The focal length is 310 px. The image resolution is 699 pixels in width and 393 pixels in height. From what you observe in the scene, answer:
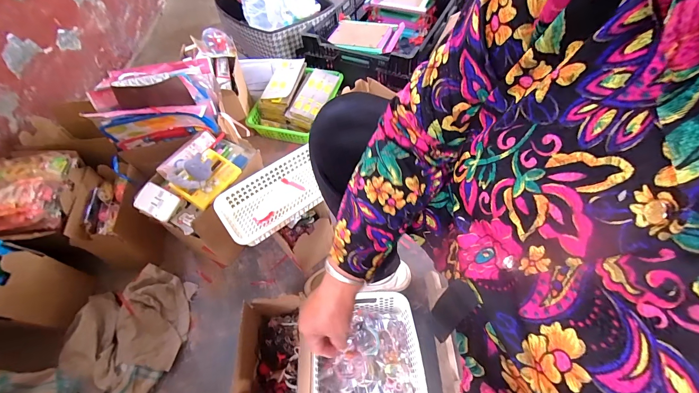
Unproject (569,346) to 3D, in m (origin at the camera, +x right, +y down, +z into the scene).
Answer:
(0.122, 0.083, 0.174)

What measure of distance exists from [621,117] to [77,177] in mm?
960

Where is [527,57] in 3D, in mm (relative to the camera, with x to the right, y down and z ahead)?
(110, -85, 193)

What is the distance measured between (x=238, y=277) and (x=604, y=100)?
78.4 centimetres

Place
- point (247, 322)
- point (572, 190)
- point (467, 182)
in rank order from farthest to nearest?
1. point (247, 322)
2. point (467, 182)
3. point (572, 190)

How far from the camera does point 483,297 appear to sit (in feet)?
0.756

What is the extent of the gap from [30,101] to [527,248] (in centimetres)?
134.8

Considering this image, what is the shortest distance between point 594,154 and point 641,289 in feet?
0.226

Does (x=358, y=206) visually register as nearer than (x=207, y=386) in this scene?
Yes

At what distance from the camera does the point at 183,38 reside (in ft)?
4.922

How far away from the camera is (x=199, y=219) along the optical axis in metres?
0.633

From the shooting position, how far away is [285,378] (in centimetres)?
57.2

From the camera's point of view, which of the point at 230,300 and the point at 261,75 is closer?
the point at 230,300

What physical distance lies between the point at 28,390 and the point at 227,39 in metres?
0.914

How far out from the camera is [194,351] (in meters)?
0.693

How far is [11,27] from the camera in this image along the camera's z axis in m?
0.904

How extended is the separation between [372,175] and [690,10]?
0.272m

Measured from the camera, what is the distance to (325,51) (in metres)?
1.096

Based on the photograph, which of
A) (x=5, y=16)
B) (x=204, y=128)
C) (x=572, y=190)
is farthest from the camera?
(x=5, y=16)

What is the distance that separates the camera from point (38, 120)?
859mm

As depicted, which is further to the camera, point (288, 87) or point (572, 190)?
point (288, 87)

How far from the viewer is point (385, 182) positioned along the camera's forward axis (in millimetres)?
346

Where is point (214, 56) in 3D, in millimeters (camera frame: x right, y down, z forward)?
(-399, -413, 927)
